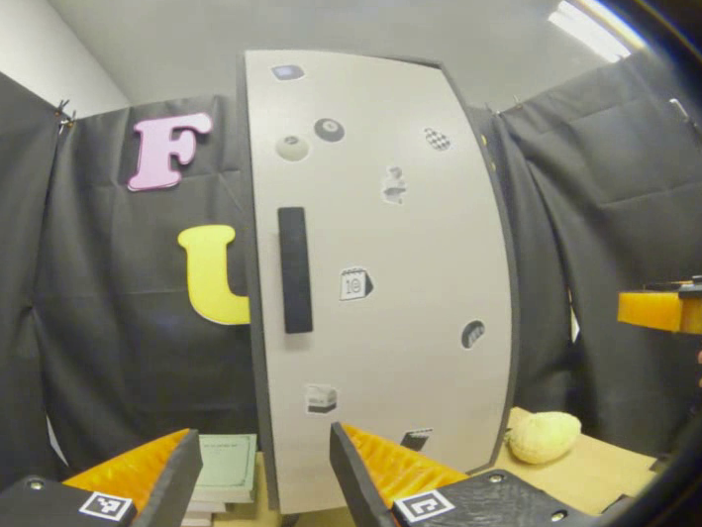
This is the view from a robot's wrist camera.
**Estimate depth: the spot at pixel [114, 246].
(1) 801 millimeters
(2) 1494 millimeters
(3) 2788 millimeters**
1

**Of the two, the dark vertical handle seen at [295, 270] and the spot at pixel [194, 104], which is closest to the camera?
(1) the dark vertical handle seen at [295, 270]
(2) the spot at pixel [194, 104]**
1

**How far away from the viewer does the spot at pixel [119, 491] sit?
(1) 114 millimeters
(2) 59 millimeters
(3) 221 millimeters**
2

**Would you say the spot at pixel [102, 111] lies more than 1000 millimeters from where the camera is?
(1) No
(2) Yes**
2

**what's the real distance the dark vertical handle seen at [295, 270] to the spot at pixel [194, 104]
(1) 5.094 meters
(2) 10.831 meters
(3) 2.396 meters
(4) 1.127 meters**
4

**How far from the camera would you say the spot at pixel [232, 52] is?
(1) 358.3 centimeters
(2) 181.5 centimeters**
2

